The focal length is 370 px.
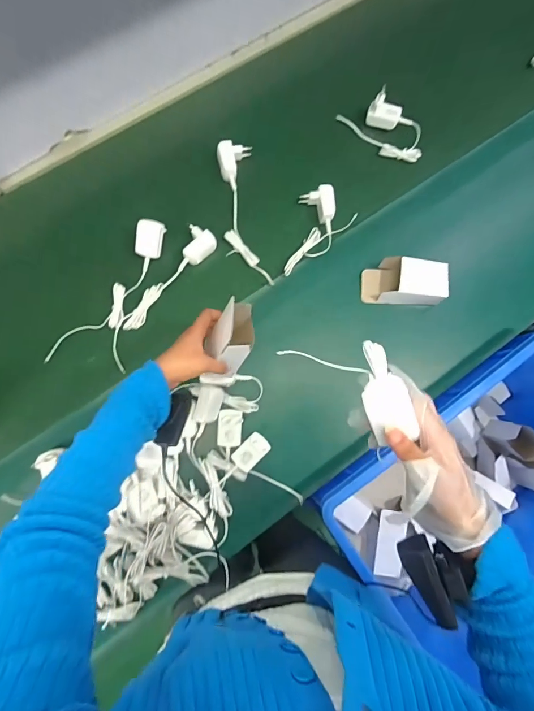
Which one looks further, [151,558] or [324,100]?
[324,100]

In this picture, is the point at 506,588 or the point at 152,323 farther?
the point at 152,323

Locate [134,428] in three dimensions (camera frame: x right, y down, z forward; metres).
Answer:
(-0.150, 0.083, 0.415)

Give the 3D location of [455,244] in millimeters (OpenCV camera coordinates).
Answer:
(482, -284, 936)

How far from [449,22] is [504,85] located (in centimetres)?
24.1

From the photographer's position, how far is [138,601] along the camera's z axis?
1.869ft

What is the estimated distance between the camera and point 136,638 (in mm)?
573

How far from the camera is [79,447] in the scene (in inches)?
14.92

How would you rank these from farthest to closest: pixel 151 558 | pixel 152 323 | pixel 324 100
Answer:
pixel 324 100, pixel 152 323, pixel 151 558

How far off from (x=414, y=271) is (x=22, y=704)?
0.689 meters

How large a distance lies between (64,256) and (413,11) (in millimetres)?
1057

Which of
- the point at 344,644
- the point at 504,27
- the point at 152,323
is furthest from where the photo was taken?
the point at 504,27

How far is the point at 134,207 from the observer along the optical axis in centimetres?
72.5

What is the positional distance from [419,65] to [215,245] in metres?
0.795

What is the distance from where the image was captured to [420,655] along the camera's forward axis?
1.012 feet

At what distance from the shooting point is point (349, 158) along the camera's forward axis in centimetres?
73.0

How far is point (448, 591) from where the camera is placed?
306 mm

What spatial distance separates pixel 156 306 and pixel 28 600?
0.470 m

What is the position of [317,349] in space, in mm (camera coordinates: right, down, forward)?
(114, -15, 834)

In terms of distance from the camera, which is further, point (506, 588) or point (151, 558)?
point (151, 558)

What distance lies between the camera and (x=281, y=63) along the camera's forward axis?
717 mm

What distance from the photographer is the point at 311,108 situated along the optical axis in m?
0.735

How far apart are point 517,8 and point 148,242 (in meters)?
0.972
